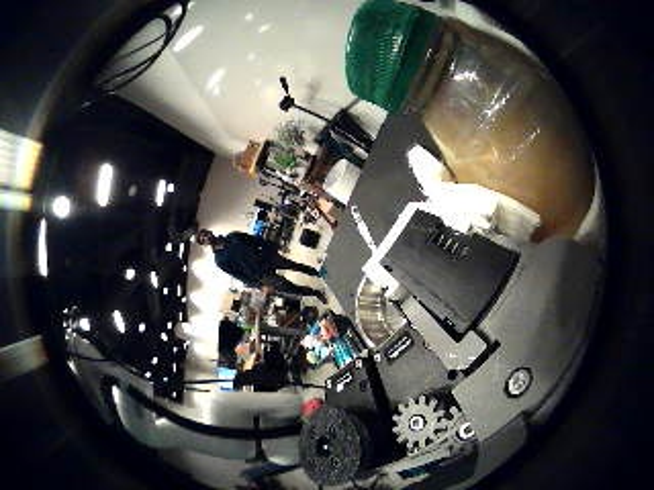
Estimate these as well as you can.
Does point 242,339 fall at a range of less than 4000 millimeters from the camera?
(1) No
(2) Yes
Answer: 2
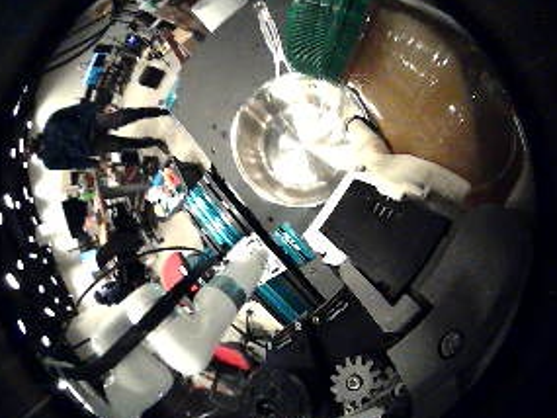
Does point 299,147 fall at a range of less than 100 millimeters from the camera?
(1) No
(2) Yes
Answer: 1
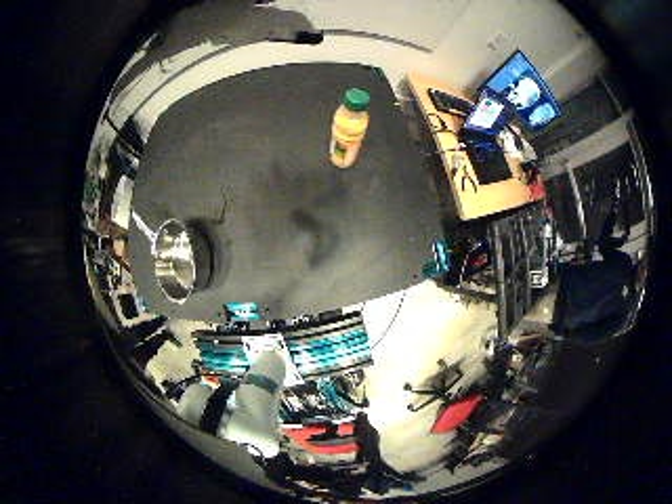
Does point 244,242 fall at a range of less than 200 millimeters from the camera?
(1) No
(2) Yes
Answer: 1
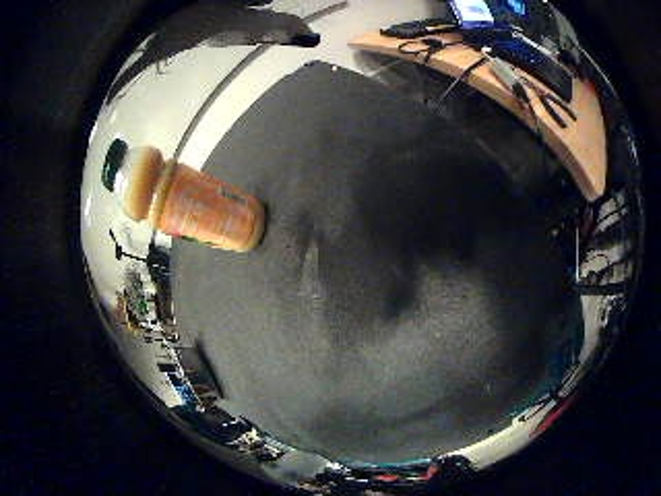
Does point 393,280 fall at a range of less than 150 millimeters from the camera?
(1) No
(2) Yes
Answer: 2
